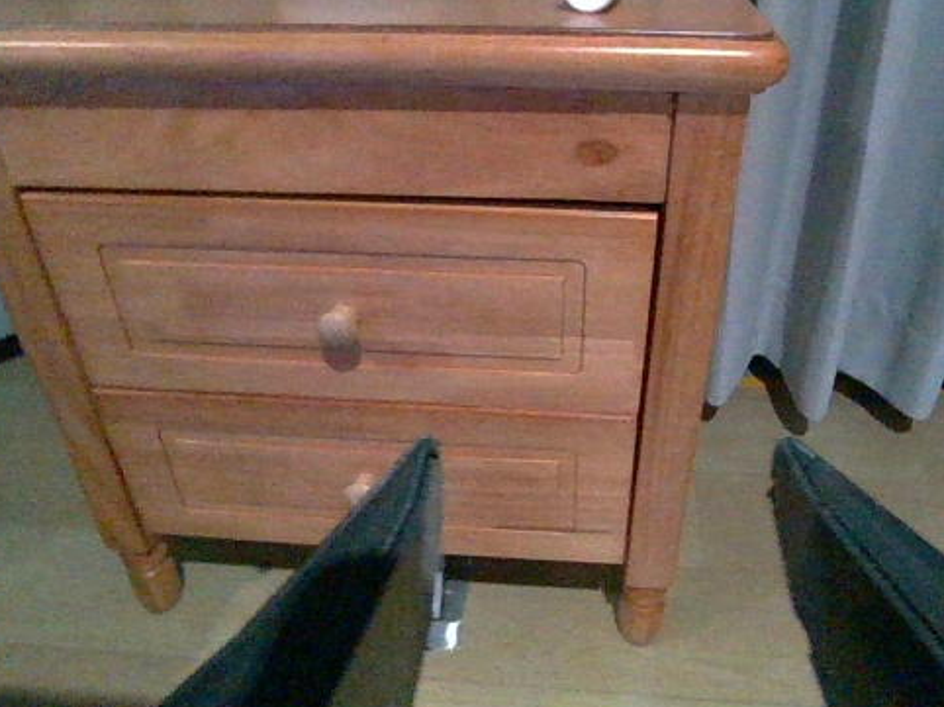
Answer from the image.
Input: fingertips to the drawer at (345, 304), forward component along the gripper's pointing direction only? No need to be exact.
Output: 34 cm
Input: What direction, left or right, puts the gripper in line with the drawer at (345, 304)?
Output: left
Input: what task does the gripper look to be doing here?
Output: Probably approaching the nightstand to open a drawer
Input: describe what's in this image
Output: A wooden nightstand with round knobs stands on a light wood-look floor beside a grey-blue curtain, with two dark gripper fingers in the foreground.
